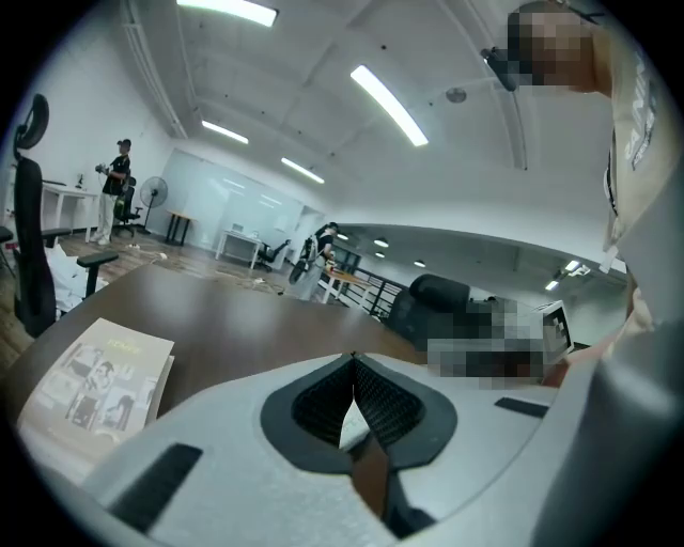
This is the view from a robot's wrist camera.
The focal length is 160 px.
> How far off is the spot at (249, 168) from whoever took this picture?
a. 2.06 meters
b. 3.64 meters
b.
> Along the viewing direction, how far away is the spot at (213, 254)?
a. 6.65 meters
b. 3.41 meters
c. 1.75 meters
d. 12.96 meters
b.
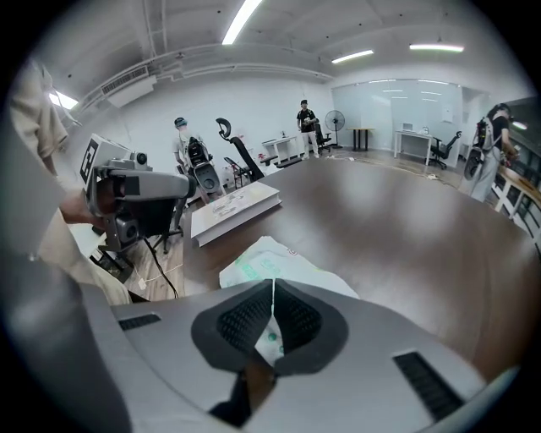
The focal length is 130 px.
> How far off is the pack at (254, 265) from whoever took this picture?
a. 0.17 meters
b. 0.11 meters
a.
> Along the viewing direction, how far away is the spot at (214, 270)?
a. 0.40 meters
b. 0.09 meters
c. 0.14 meters
d. 0.24 meters
d.
